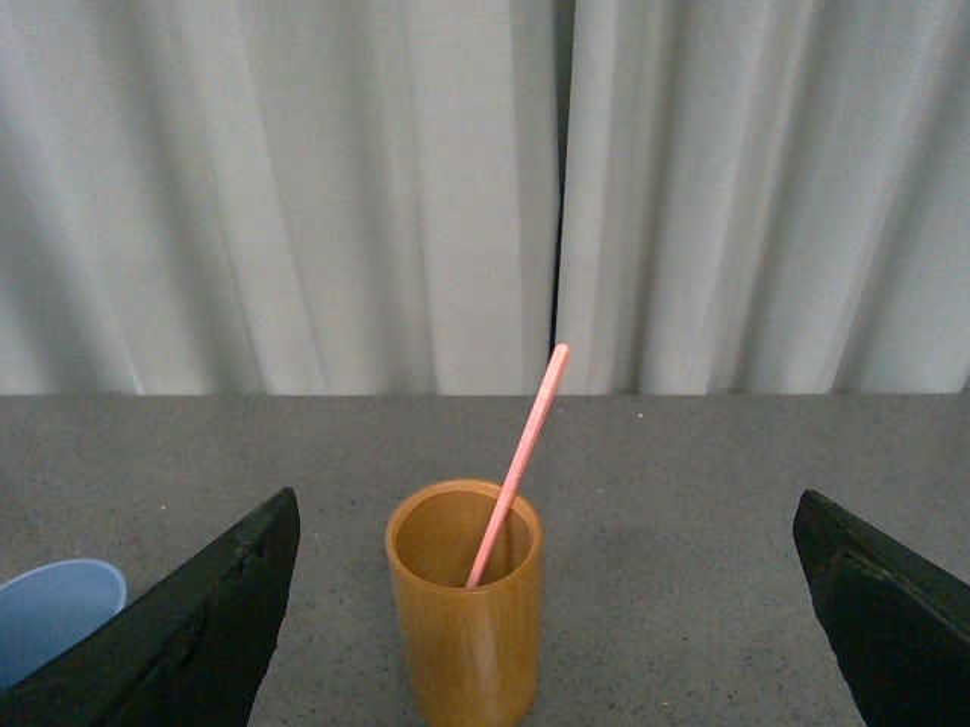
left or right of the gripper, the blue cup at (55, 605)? left
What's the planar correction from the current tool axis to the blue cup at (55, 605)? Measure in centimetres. left: 23.9 cm, down: 19.9 cm
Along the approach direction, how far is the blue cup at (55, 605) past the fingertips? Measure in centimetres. approximately 13.8 cm
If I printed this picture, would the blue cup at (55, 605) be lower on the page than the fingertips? yes
